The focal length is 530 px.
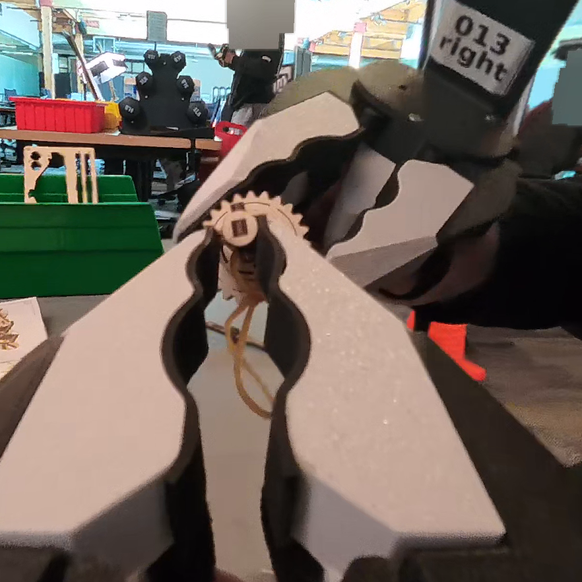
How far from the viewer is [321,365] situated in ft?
0.291

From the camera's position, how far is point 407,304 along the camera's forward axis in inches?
12.36

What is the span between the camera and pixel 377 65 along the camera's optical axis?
0.242 meters

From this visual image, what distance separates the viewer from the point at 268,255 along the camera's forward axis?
12.0 centimetres

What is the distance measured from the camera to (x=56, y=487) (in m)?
0.066

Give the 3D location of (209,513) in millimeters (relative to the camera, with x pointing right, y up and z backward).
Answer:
(-45, -115, -276)

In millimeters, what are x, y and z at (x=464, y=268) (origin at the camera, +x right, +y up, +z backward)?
(92, 13, -305)

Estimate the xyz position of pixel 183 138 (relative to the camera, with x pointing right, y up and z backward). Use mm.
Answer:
(-384, 528, -1791)

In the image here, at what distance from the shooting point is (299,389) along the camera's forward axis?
8.3cm

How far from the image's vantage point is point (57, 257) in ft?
1.708

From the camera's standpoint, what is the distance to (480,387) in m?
0.088

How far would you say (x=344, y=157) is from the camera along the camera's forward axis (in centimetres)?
21.0
